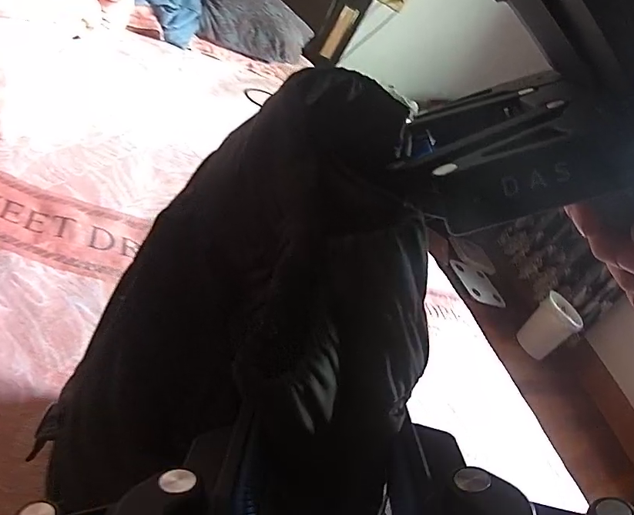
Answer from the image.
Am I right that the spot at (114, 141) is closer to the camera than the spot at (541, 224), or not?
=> yes
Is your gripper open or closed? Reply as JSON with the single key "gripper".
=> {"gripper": "closed"}
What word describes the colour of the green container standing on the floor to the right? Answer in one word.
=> White
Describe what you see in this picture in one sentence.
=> A bulky black padded item, which looks like a jacket, is held up in front of a bed with a pink and white cover, with black gripper parts at the edges and a white container on the brown floor to the right.
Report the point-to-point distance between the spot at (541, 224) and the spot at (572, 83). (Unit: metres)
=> 2.73 metres
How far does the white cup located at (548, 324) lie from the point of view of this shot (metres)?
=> 2.05 metres
